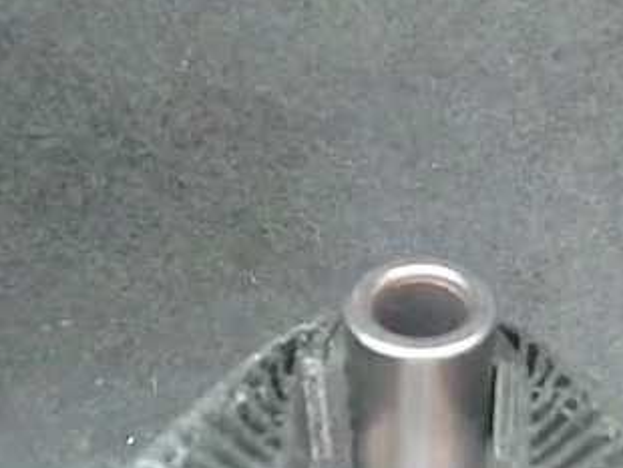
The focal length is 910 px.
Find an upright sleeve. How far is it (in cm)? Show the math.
Location: (414, 418)
Opposite edges: (348, 404), (493, 404)
Apparent size = 493 - 348 = 145 px
True size ≈ 1.9 cm
Depth = focal length * true size / apparent size = 910 * 1.9 / 145 = 11.9 cm
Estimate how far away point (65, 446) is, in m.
0.182
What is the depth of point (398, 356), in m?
0.112
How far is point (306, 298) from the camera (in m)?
0.177
